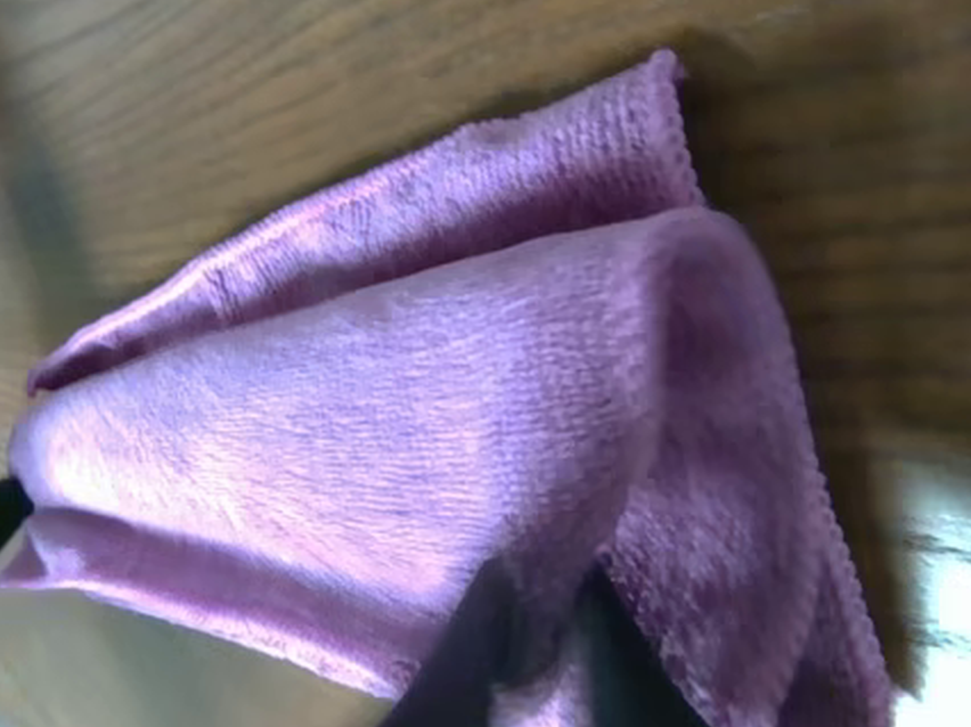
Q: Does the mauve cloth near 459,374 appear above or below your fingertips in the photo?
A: above
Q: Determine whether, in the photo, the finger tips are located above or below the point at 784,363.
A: below
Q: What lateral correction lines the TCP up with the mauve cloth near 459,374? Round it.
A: left by 0.01 metres
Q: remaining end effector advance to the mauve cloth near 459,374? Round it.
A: 0.03 metres
